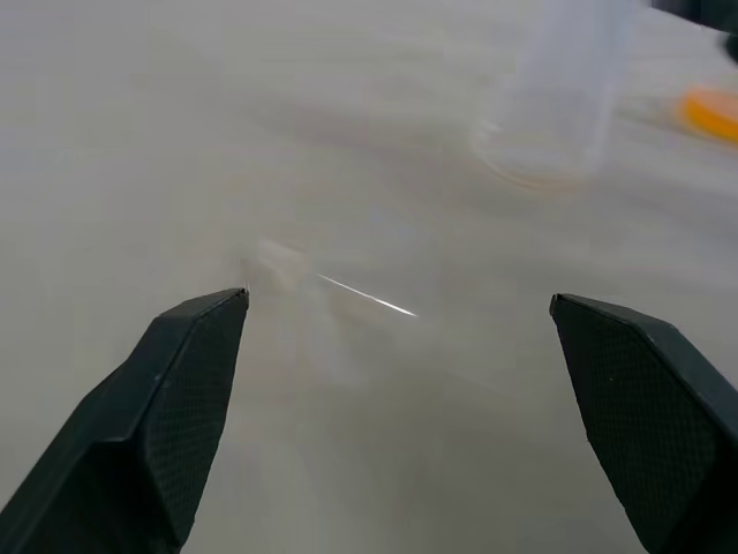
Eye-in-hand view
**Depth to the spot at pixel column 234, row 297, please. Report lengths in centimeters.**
Its depth is about 9.3 centimeters.

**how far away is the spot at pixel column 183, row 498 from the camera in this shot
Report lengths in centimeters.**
I'd estimate 6.6 centimeters.

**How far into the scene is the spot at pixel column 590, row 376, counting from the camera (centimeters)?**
About 8.5 centimeters.

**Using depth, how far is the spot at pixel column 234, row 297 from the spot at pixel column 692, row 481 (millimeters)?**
Close to 81 millimeters.

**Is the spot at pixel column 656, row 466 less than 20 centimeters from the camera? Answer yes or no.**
yes

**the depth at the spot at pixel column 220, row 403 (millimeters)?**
Depth: 81 millimeters.

